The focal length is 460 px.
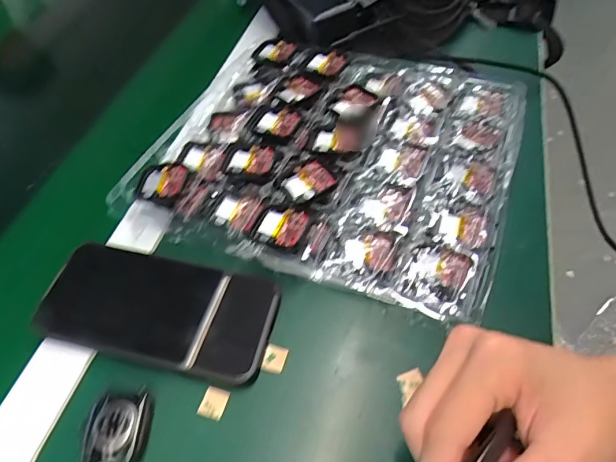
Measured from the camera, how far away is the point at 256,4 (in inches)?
22.49

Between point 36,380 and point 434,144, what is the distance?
0.34m

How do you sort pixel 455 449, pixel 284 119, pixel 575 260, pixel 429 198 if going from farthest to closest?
pixel 575 260 → pixel 284 119 → pixel 429 198 → pixel 455 449

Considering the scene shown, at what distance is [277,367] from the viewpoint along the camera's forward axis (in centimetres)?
30.2

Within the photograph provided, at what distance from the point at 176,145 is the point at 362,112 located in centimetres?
17.1

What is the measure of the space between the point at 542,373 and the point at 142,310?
0.809 ft

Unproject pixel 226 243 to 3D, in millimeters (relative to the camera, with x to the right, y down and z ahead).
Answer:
(-62, 9, 348)

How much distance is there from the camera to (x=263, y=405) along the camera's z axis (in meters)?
0.29

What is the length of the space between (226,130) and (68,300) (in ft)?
0.68

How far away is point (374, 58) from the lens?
0.45m

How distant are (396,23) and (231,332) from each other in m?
0.37

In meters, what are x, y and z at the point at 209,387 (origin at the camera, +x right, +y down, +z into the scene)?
(-0.063, 0.101, 0.295)

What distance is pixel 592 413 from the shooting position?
0.698 ft

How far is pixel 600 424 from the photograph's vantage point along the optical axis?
0.689ft

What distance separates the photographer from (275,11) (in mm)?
525

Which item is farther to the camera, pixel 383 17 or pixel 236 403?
pixel 383 17

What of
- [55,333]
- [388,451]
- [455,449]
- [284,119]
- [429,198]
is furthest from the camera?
[284,119]

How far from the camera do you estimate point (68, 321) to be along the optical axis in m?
0.31

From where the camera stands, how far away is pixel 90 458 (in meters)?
0.26

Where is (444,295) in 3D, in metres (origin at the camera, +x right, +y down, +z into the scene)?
(0.090, 0.043, 0.303)

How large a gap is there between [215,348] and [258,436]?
6.1cm

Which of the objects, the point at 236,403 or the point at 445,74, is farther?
the point at 445,74

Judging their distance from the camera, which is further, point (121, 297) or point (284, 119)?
point (284, 119)
